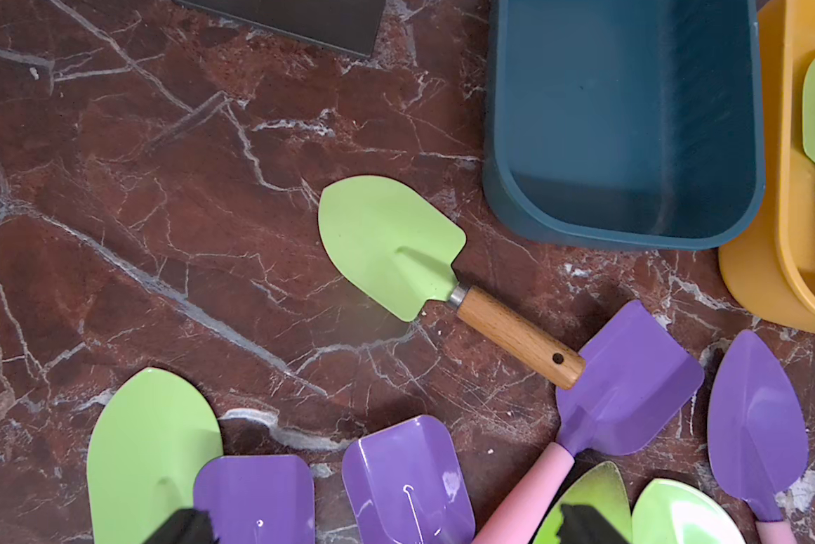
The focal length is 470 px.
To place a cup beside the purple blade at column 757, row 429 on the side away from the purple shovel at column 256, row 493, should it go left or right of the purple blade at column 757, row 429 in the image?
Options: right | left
right
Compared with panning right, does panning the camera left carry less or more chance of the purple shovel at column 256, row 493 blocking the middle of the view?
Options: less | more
more
